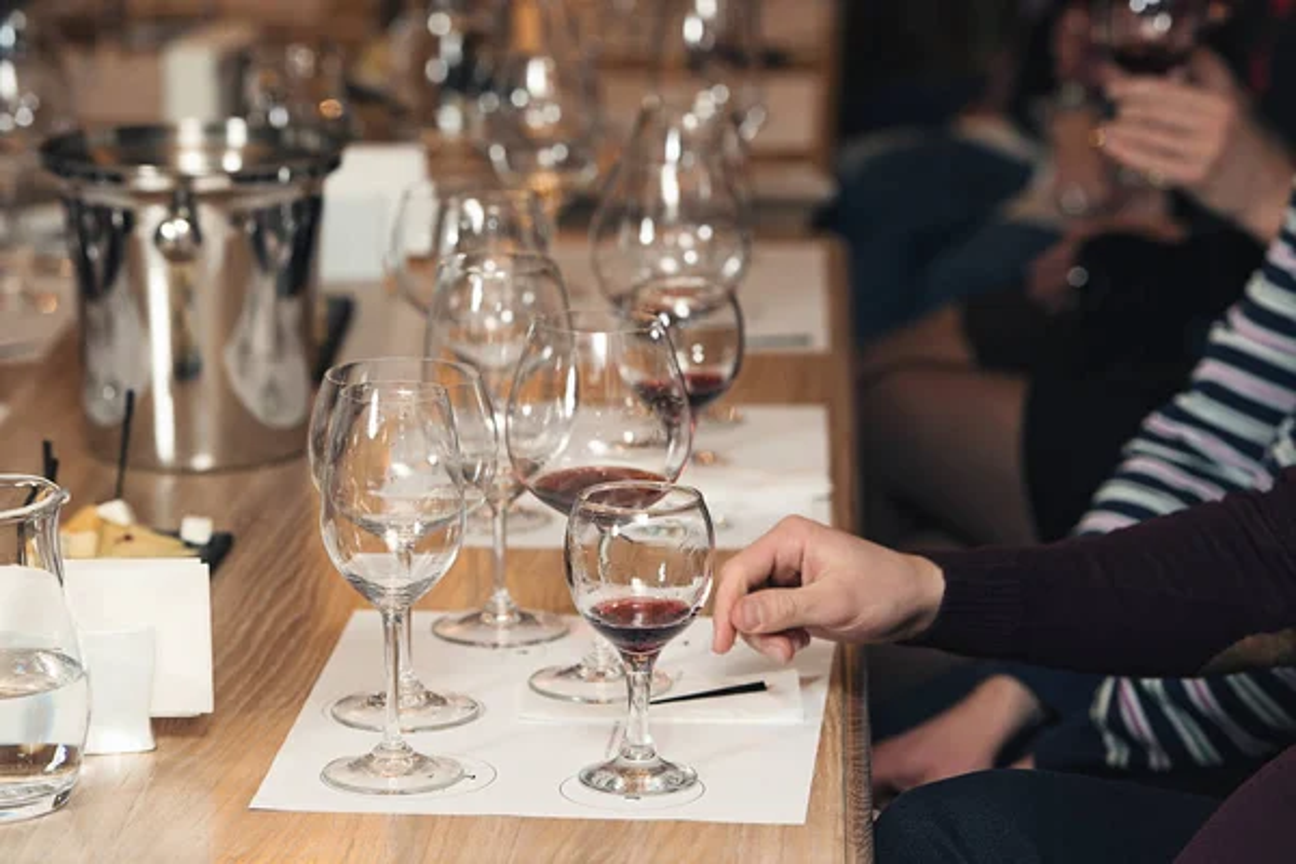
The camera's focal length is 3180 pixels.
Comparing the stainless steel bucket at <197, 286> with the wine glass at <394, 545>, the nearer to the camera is the wine glass.
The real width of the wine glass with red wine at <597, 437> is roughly 0.10 m.
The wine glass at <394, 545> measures 0.07 m across.
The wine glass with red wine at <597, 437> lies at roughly 1.80 m from the camera.
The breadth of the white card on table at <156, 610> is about 0.10 m.
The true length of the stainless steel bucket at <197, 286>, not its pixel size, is 0.23 m.
